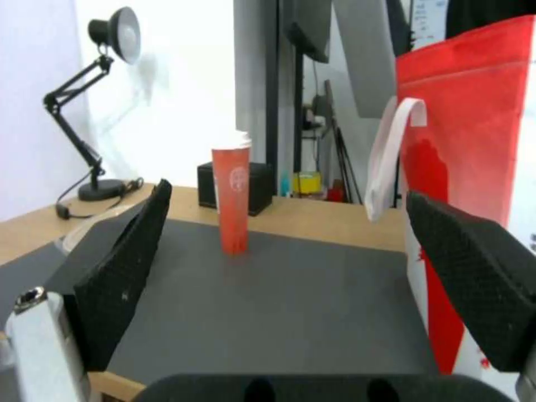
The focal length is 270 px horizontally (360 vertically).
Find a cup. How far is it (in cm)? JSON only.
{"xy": [231, 149], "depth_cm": 51.9}
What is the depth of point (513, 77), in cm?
21.2
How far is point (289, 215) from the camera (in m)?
0.773
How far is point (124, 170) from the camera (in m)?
1.135
